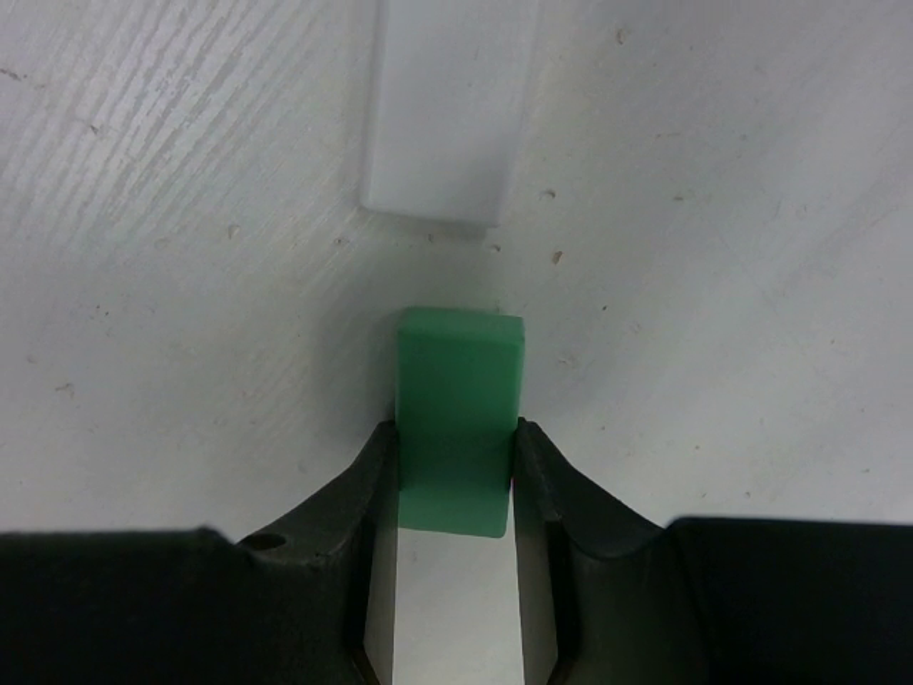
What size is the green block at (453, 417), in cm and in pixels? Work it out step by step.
True span: about 5.8 cm
Edge pixels: (444, 531), (463, 312)
Span in pixels = sqrt((463 - 444)^2 + (531 - 312)^2) = 220 px
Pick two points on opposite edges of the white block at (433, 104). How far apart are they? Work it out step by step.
True span: about 3.1 cm
Edge pixels: (373, 99), (522, 113)
Span in pixels = sqrt((522 - 373)^2 + (113 - 99)^2) = 150 px
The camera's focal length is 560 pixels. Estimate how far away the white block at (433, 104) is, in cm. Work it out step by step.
Distance = focal length * true span / span in pixels = 560 * 3.1 / 150 = 11.6 cm
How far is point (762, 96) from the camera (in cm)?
12.9
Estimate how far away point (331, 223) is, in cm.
12.5
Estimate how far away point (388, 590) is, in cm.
8.9
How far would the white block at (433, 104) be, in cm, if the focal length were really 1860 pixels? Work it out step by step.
Distance = focal length * true span / span in pixels = 1860 * 3.1 / 150 = 38.4 cm
